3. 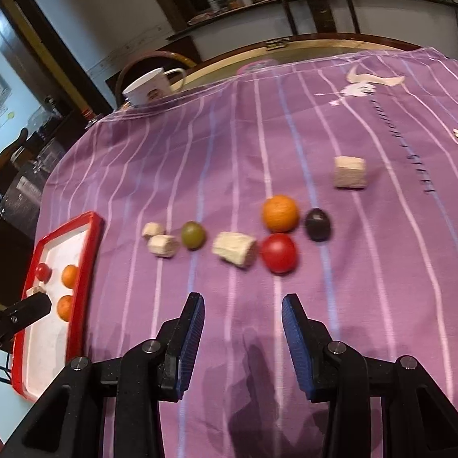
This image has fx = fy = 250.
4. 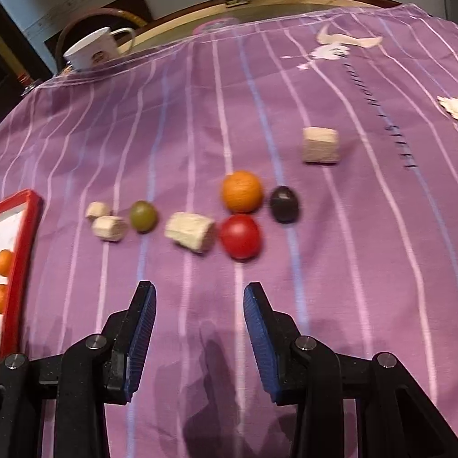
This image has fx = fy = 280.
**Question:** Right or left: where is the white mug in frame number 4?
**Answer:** left

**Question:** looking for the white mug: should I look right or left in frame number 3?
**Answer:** left

